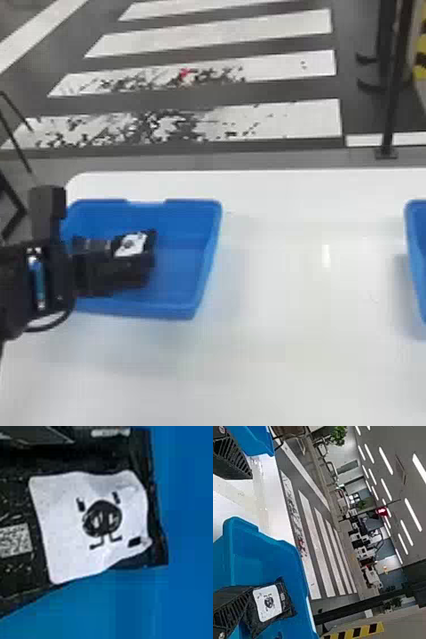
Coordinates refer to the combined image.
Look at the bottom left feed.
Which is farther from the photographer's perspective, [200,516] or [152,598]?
[152,598]

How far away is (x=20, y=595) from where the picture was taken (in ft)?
0.63

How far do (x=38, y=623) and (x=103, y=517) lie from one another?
82 mm

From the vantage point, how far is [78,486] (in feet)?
0.65

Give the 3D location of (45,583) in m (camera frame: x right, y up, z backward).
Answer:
(-0.030, -0.026, -0.196)

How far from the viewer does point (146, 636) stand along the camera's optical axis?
0.908 ft

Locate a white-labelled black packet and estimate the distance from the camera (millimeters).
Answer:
(91, 525), 204 millimeters

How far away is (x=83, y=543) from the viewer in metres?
0.20

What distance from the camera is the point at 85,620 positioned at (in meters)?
0.25

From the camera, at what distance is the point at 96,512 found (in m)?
0.20

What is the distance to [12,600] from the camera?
18.9 centimetres

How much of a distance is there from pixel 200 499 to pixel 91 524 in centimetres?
7.7

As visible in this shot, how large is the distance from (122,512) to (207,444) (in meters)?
0.07

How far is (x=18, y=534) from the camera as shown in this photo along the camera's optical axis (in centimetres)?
18.6

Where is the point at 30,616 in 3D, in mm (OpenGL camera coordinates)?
(-44, -52, -235)

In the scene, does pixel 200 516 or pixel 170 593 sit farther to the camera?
pixel 170 593

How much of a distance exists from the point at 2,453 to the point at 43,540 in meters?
0.04

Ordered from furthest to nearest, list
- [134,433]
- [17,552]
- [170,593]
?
[170,593] → [134,433] → [17,552]
